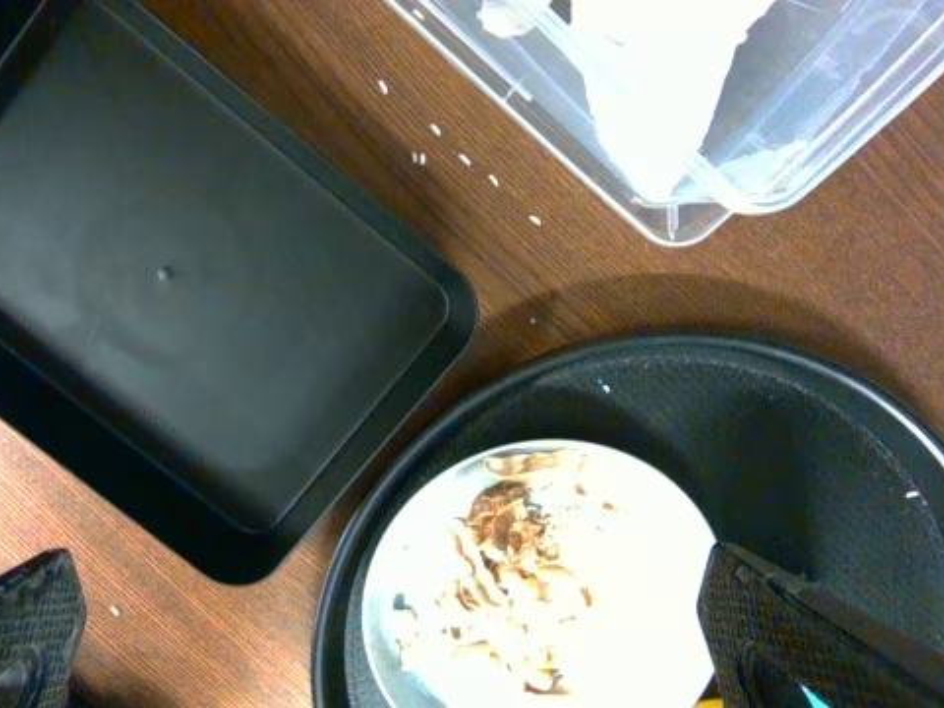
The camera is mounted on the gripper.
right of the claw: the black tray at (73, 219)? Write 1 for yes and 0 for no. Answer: 0
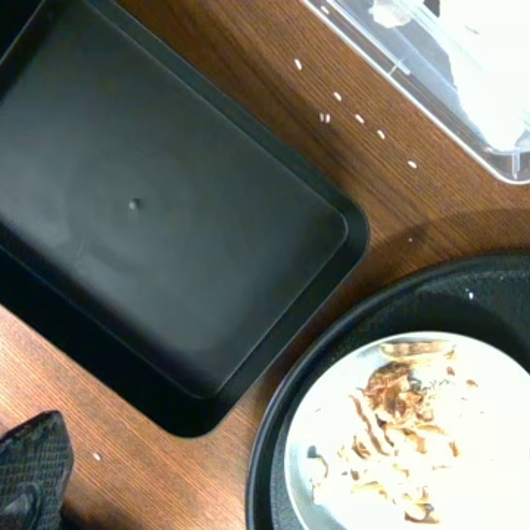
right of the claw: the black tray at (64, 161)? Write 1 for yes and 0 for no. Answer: 0
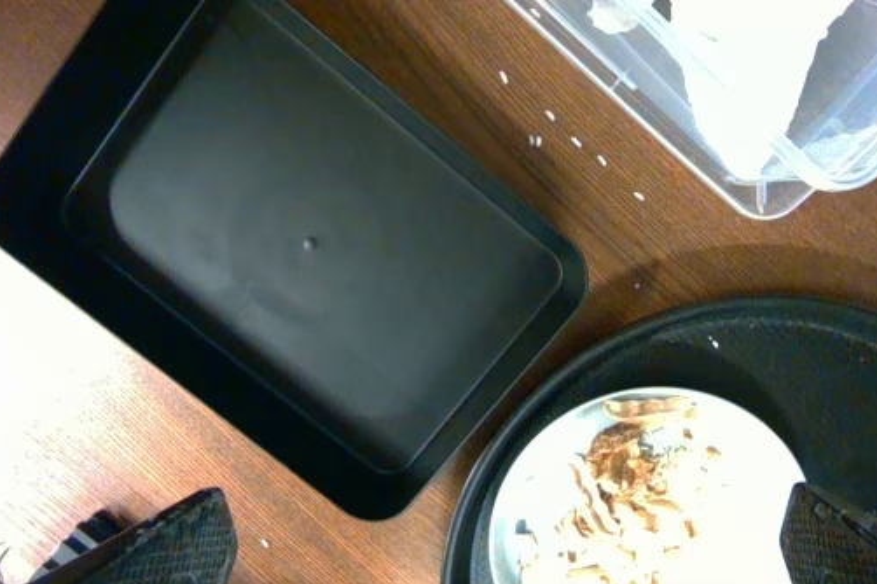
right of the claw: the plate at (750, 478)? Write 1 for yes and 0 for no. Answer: 1
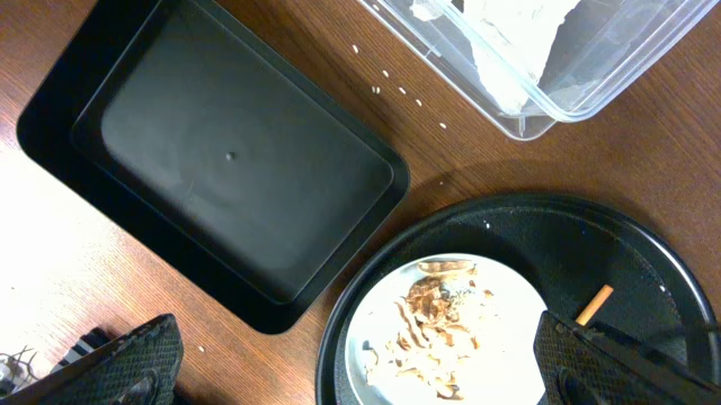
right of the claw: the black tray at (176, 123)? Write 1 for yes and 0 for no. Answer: 0
